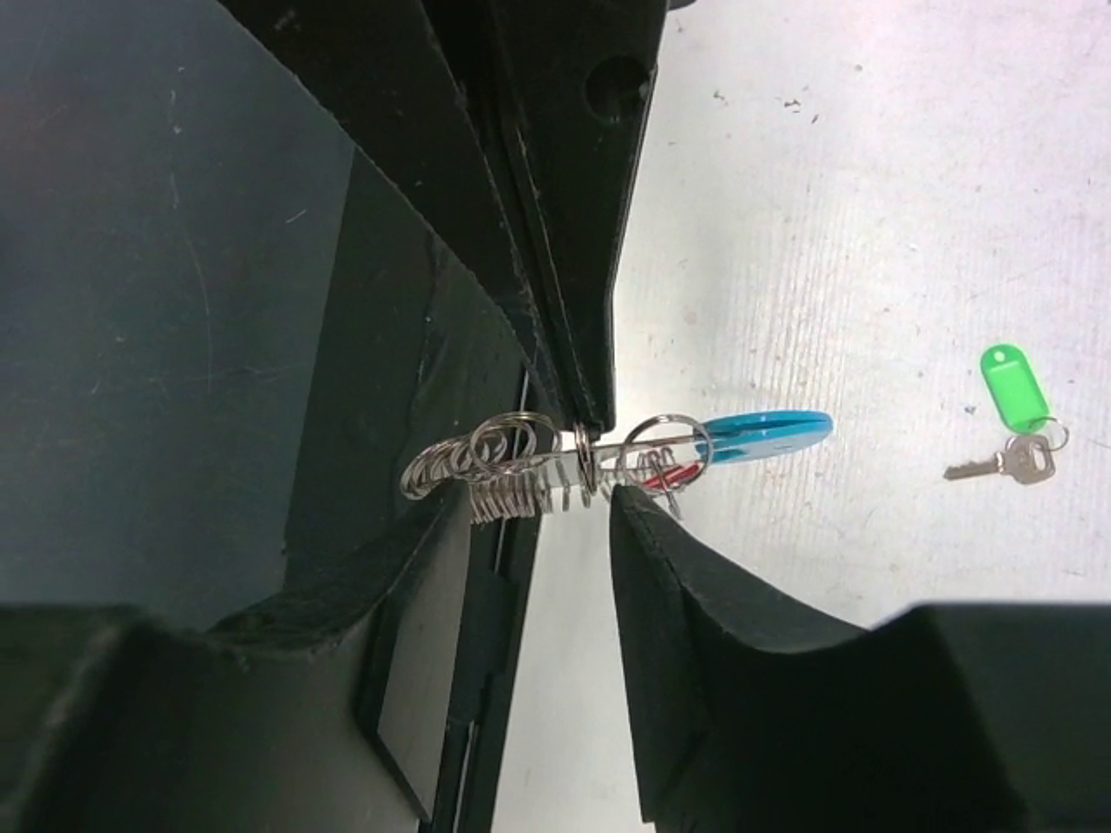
will need to grip the green tag, how wide is it
Tell me briefly.
Something like 23 mm.
how long is the thing, the green tag
Tell me briefly.
around 49 mm
